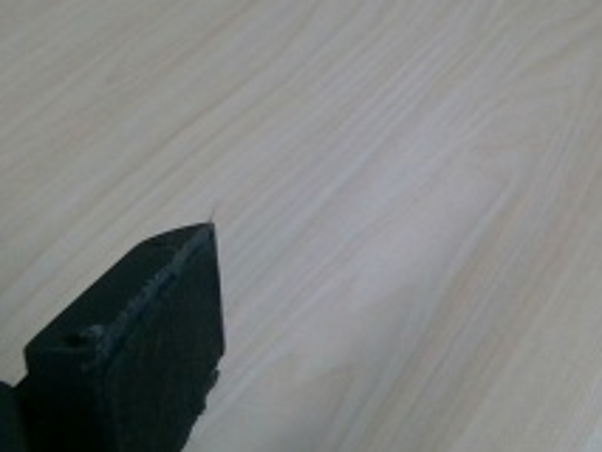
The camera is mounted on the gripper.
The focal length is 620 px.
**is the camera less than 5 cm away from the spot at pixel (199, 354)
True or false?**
False.

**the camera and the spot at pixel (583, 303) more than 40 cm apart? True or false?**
False.

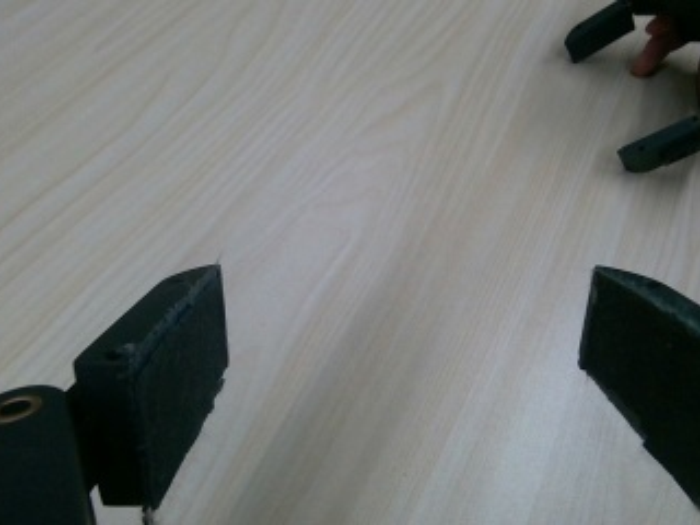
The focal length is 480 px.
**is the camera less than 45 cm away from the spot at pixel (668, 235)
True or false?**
True.

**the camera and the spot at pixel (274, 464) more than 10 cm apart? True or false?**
True.

